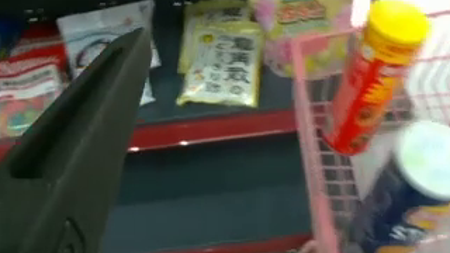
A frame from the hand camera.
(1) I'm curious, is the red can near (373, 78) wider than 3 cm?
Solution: Yes.
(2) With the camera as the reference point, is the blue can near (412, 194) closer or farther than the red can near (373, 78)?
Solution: Closer.
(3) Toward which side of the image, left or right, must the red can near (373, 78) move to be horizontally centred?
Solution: Left.
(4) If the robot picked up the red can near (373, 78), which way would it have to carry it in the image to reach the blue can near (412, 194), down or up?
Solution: Down.
